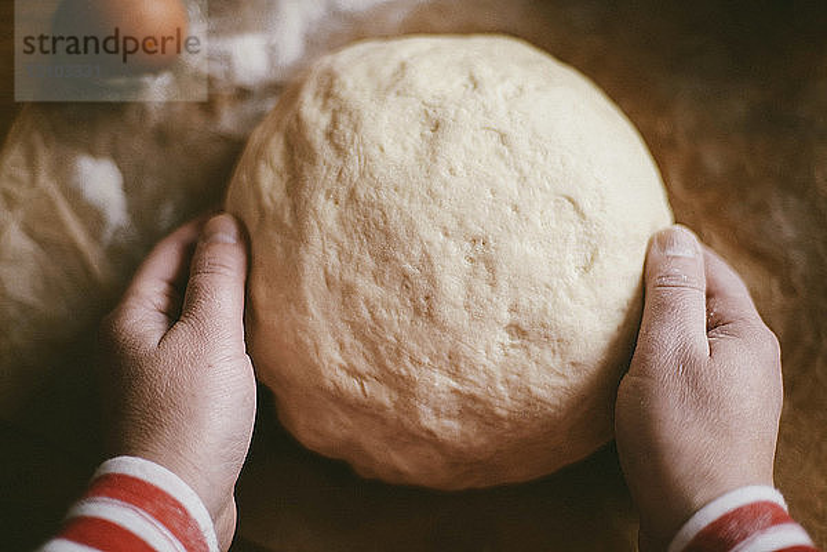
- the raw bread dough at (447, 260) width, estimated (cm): 22
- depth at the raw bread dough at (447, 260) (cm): 45
